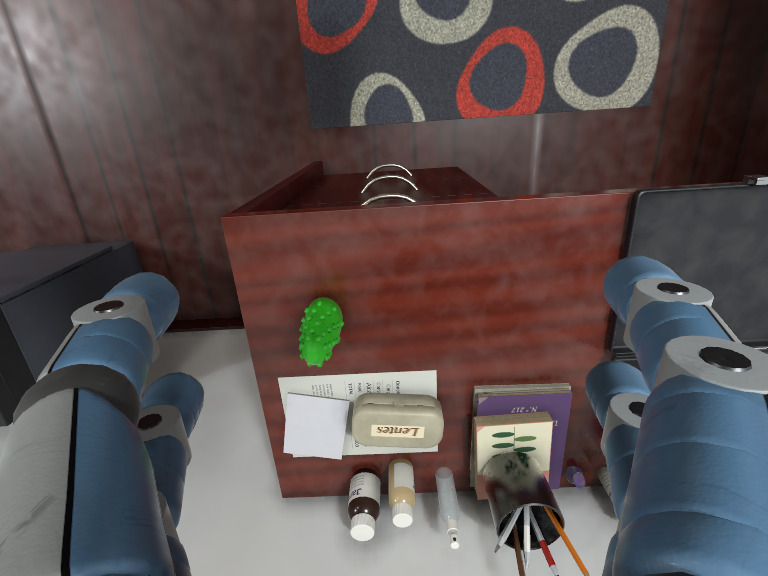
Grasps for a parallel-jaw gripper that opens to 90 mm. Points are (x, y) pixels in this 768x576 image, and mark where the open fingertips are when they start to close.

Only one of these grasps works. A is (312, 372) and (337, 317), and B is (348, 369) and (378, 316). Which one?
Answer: A

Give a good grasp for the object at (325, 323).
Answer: [[293, 330], [341, 345]]

